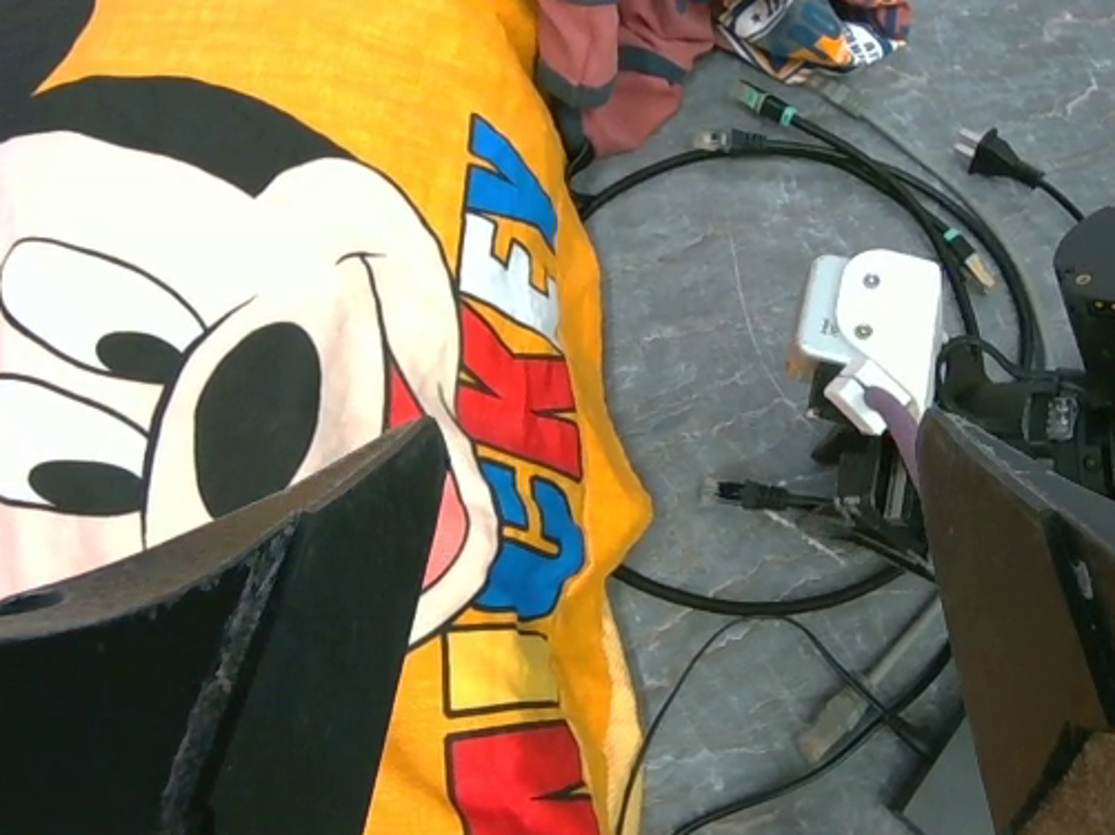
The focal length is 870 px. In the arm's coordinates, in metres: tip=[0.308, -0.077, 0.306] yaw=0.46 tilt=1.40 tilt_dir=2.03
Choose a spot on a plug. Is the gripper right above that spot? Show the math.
Plug: at (991, 158)
Going straight down, the gripper lands at: (671, 683)
Offset right in the image ≈ 0.189 m
Offset up in the image ≈ 0.294 m
Image right, in the arm's axes = (cos(yaw), sin(yaw)) = (cos(0.46), sin(0.46)) = (0.896, 0.444)
Image up, in the arm's axes = (-sin(yaw), cos(yaw)) = (-0.444, 0.896)
Move = offset right · image right + offset up · image up = 0.189 · (0.896, 0.444) + 0.294 · (-0.444, 0.896) = (0.039, 0.347) m
Goal = tip + move = (0.308, -0.077) + (0.039, 0.347) = (0.347, 0.270) m
Length of the move = √(0.039² + 0.347²) = 0.349 m
Lined up (within 0.02 m)? 0.349 ≥ 0.02, so no
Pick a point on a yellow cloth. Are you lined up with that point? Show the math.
Yellow cloth: at (403, 225)
Going straight down, the gripper lands at: (671, 683)
Offset right in the image ≈ -0.106 m
Offset up in the image ≈ 0.142 m
Image right, in the arm's axes = (cos(yaw), sin(yaw)) = (cos(0.46), sin(0.46)) = (0.896, 0.444)
Image up, in the arm's axes = (-sin(yaw), cos(yaw)) = (-0.444, 0.896)
Move = offset right · image right + offset up · image up = -0.106 · (0.896, 0.444) + 0.142 · (-0.444, 0.896) = (-0.158, 0.080) m
Goal = tip + move = (0.308, -0.077) + (-0.158, 0.080) = (0.150, 0.003) m
Length of the move = √((-0.158)² + 0.080²) = 0.177 m
Lined up (within 0.02 m)? 0.177 ≥ 0.02, so no
